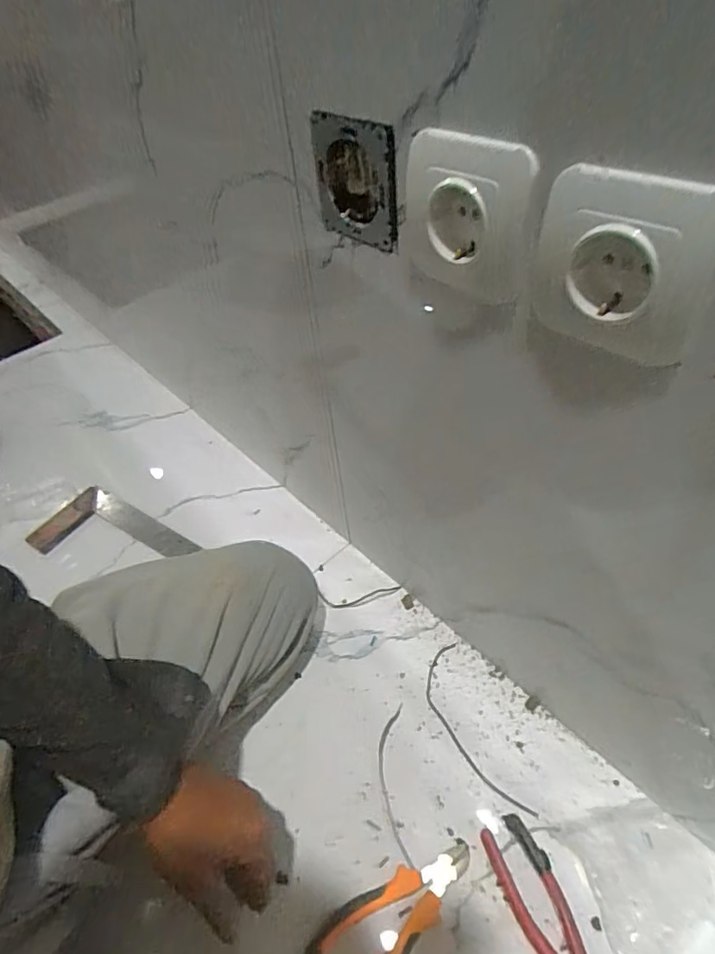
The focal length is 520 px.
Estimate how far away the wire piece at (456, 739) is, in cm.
55.5
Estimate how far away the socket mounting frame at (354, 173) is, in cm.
34.4
